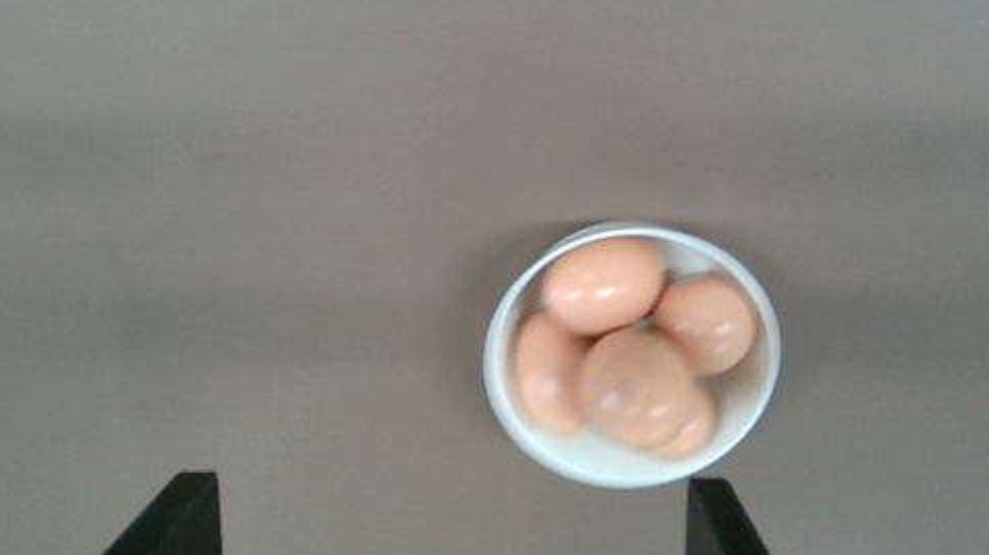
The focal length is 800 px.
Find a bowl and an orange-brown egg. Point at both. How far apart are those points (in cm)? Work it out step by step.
Bowl: at (593, 459), depth ≈ 34.2 cm
Orange-brown egg: at (545, 356), depth ≈ 33.0 cm
Offset in the image plane ≈ 5.1 cm
Depth offset = 34.2 - 33.0 = 1.2 cm
Straight-line distance = √(offset in the image plane² + depth offset²) = √(5.1² + 1.2²) = 5.2 cm
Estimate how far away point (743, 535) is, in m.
0.124
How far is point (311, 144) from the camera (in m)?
0.349
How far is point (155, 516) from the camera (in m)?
0.130
